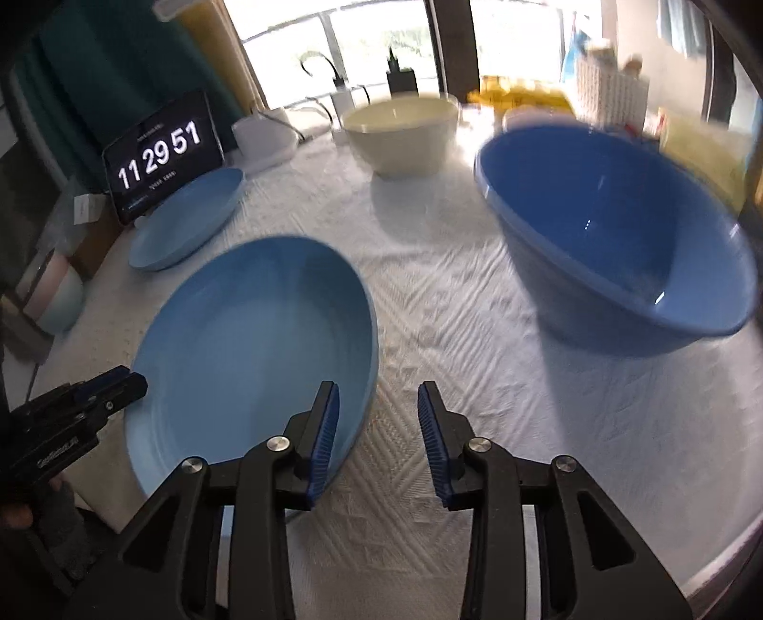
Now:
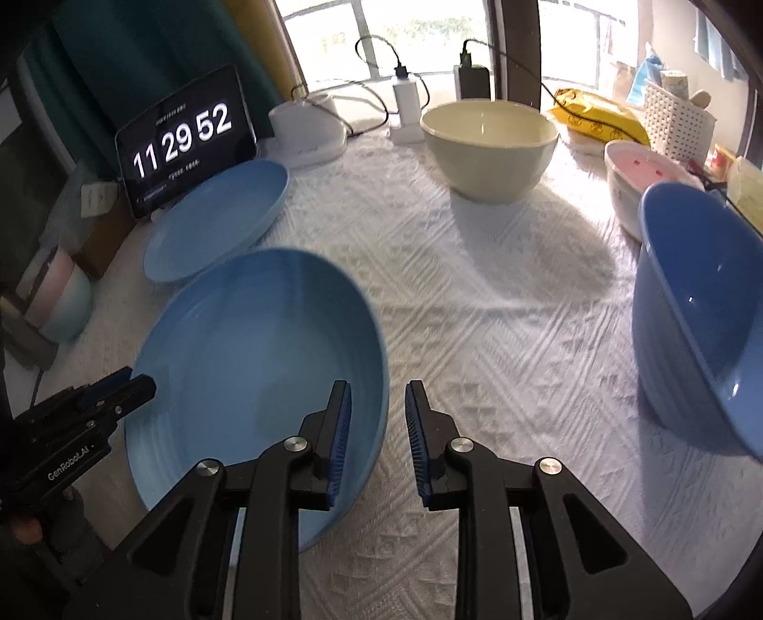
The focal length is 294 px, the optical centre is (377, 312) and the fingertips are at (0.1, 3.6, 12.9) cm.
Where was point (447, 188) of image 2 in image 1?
[370, 173]
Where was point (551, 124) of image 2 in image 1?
[451, 105]
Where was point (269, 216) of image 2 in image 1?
[226, 210]
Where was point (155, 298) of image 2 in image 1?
[137, 285]
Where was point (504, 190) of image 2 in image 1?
[412, 166]
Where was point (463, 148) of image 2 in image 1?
[372, 136]
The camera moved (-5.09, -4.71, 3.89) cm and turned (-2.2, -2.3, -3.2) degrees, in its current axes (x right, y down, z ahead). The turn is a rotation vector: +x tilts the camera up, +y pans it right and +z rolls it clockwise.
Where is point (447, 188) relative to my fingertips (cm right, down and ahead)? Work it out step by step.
Match in image 1: (370, 173)
Lens distortion: too large to triangulate
Depth by eye ≈ 24.8 cm
Right of the camera ≈ 6.4 cm
Down from the camera ≈ -11.4 cm
From the fingertips = (right, down, depth) - fingertips = (6.4, -11.4, 24.8) - (0.1, 3.6, 12.9) = (6.3, -15.0, 11.9) cm
Would closing now pinch that exact spot? no
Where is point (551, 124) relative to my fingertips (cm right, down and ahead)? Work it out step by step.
Match in image 1: (451, 105)
Lens distortion: too large to triangulate
Depth by eye ≈ 17.9 cm
Right of the camera ≈ 14.8 cm
Down from the camera ≈ -15.9 cm
From the fingertips = (right, down, depth) - fingertips = (14.8, -15.9, 17.9) - (0.1, 3.6, 12.9) = (14.7, -19.5, 5.0) cm
Would closing now pinch that exact spot? no
